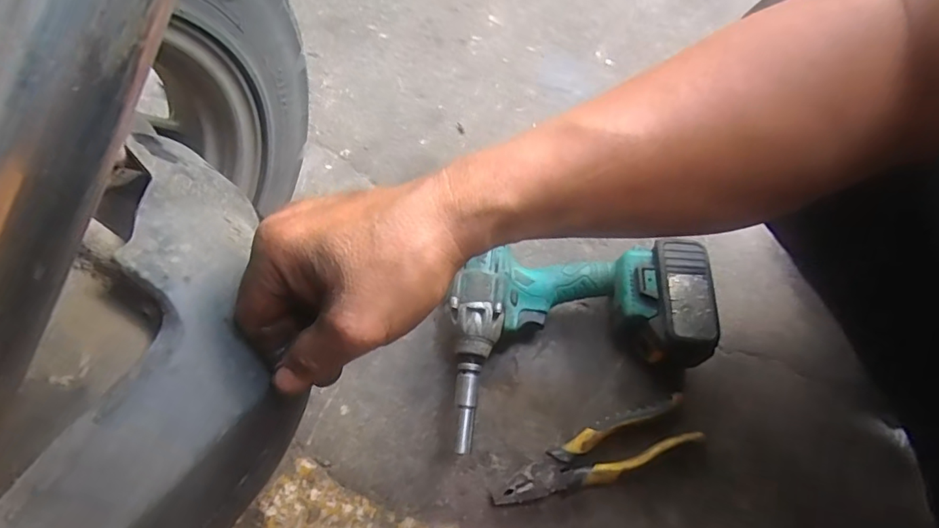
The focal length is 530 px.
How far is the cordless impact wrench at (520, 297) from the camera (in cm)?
49.6
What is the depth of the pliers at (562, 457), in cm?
47.6
